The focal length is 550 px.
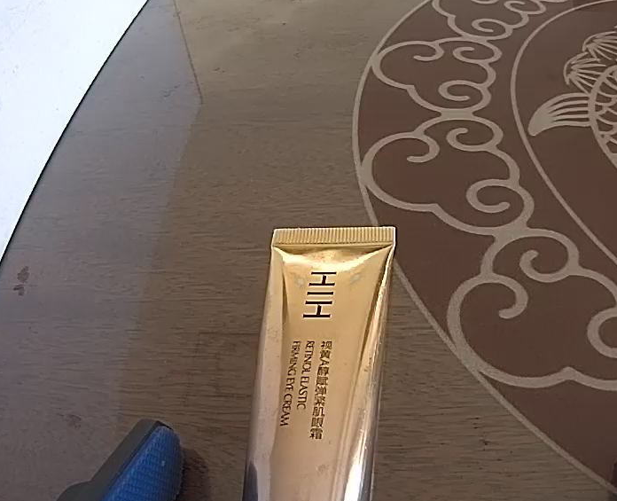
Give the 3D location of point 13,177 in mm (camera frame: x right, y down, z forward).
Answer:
(-106, -26, 173)

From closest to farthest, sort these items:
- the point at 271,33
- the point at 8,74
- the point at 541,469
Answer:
1. the point at 541,469
2. the point at 8,74
3. the point at 271,33

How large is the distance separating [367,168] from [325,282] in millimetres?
49

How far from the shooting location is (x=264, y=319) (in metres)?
0.13

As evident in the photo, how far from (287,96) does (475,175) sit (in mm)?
77

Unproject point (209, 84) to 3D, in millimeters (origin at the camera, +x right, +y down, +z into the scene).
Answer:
(-41, -65, 209)

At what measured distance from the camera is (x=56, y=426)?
0.13 metres

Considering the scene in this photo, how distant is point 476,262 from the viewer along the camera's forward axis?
0.14 metres

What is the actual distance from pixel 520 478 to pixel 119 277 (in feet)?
0.39

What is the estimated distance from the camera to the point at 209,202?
0.17 meters

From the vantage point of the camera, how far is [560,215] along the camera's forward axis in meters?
0.14

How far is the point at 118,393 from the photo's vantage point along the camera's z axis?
5.17 inches

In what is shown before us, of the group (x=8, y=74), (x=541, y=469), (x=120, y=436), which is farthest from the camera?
(x=8, y=74)

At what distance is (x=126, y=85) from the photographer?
22.0cm

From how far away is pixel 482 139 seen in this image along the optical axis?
168 millimetres

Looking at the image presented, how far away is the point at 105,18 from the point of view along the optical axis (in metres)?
0.23

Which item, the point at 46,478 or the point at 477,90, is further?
the point at 477,90

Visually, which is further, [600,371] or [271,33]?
[271,33]

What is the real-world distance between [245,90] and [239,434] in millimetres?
132

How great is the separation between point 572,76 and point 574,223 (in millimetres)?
79

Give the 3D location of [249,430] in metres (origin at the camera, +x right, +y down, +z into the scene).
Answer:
(-0.013, 0.037, 0.110)

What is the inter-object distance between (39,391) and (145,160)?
8.7cm
